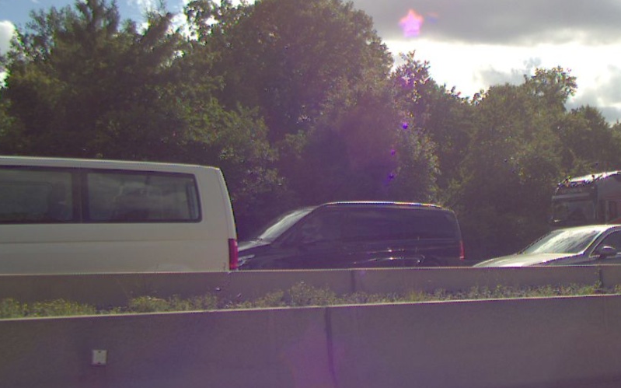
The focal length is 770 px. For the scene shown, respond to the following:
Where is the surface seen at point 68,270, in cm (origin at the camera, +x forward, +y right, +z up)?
(662, -202, -62)

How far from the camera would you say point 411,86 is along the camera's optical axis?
59.5 m

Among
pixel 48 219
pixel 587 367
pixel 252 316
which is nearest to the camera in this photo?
pixel 252 316

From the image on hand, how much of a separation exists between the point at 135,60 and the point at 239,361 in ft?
106

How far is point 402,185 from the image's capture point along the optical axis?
39704 mm

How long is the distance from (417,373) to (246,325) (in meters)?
1.56

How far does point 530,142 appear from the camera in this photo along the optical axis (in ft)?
158

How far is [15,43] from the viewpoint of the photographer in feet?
237

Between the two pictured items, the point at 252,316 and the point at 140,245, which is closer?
the point at 252,316

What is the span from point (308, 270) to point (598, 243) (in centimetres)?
543

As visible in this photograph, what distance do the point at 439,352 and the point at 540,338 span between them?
120 cm

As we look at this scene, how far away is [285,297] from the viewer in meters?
6.31

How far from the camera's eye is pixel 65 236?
7.86 meters

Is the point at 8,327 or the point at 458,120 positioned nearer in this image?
the point at 8,327

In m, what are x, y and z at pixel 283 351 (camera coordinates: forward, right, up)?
(5.98, -0.21, -1.19)

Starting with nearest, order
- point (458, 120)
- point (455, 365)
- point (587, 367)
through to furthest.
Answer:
point (455, 365) < point (587, 367) < point (458, 120)

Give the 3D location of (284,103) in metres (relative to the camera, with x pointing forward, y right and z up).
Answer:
(54.39, -1.72, 6.10)

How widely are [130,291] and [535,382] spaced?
146 inches

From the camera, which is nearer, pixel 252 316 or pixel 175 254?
pixel 252 316

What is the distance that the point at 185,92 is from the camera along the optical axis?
36340 mm

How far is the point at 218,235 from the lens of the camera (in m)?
8.59

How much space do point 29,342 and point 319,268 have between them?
307 centimetres

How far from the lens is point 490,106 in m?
47.1
